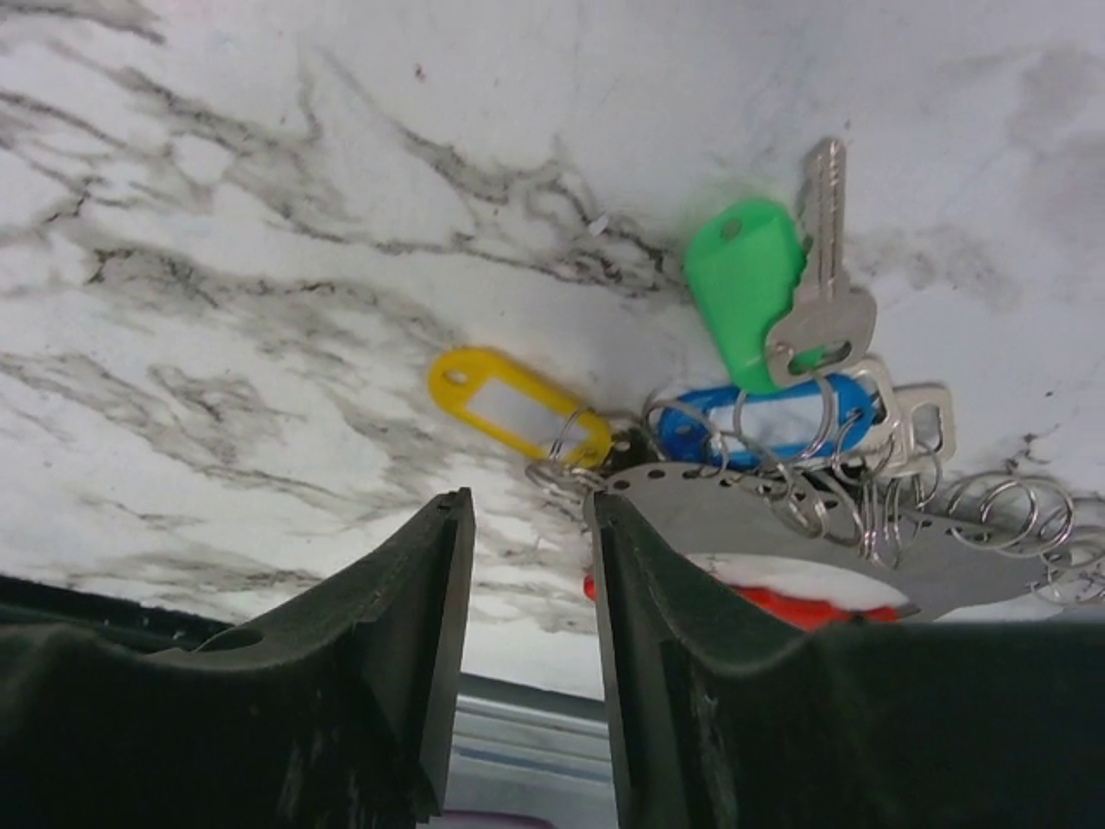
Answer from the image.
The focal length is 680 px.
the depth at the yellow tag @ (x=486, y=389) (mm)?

around 162 mm

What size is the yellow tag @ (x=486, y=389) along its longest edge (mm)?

around 50 mm

